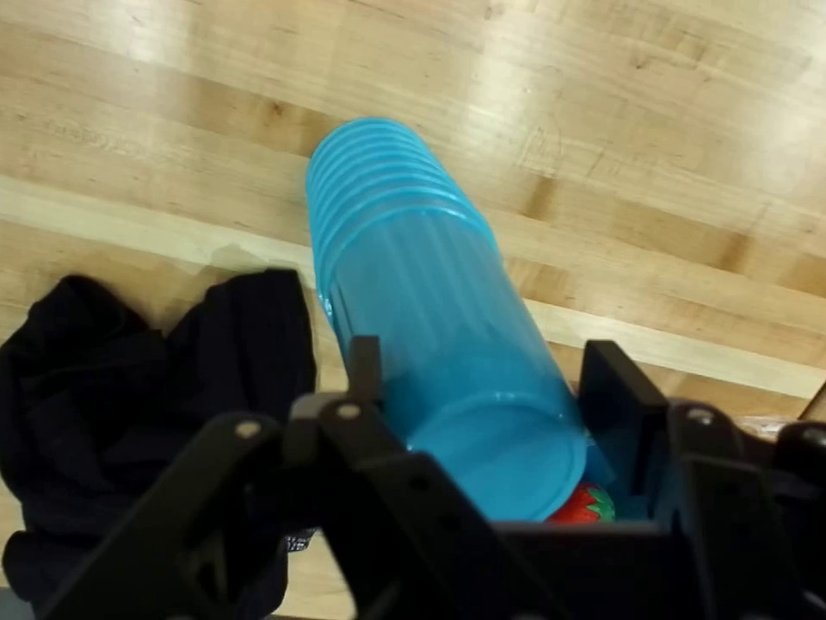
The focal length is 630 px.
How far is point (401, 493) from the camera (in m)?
0.092
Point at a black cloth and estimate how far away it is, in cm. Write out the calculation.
Position in the image: (107, 390)
Edges: (3, 478), (279, 270)
Size in pixels = √((279 - 3)² + (478 - 270)²) = 346 px
True size ≈ 17.5 cm
Depth = focal length · true size / size in pixels = 630 · 17.5 / 346 = 31.9 cm
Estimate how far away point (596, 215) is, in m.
0.384
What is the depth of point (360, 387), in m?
0.135
